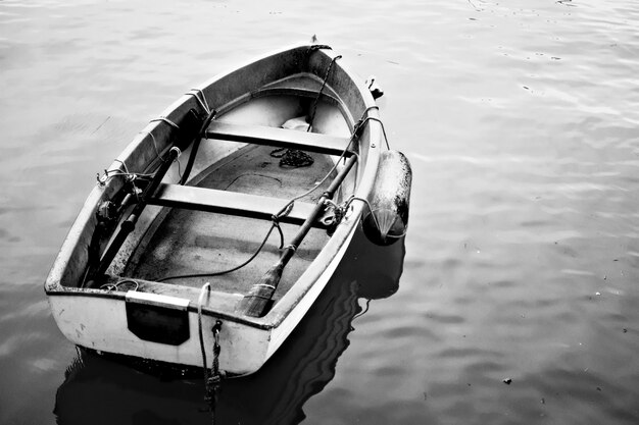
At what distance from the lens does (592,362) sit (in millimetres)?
4414

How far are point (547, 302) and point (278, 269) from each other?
2613mm

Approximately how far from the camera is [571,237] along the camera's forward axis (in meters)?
5.73

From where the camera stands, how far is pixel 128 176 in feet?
15.1

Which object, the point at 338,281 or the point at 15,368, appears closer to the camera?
the point at 15,368

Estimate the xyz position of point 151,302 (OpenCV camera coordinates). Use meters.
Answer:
(-0.99, 0.53, 3.33)

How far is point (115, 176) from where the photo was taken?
4.54 metres

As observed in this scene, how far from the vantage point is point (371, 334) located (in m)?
4.62

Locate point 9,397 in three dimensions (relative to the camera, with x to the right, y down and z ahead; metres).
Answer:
(-2.14, 1.28, 3.89)

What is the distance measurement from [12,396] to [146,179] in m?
1.93

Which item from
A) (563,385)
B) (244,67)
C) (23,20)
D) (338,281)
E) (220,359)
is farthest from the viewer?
(23,20)

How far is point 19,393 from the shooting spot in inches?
155

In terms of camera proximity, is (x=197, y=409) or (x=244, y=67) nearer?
(x=197, y=409)

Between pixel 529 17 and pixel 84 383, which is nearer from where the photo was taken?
pixel 84 383

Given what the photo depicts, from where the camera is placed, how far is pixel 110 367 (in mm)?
4086

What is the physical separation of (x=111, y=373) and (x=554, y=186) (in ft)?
16.8

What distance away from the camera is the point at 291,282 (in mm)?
4492

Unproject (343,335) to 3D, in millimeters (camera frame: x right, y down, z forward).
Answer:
(196, 1007, 4586)

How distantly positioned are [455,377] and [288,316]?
1.57m

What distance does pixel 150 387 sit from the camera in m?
3.96

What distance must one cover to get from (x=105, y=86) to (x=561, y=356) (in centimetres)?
708

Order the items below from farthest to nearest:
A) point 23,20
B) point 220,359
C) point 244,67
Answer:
point 23,20
point 244,67
point 220,359

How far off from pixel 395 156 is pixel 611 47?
6864 millimetres
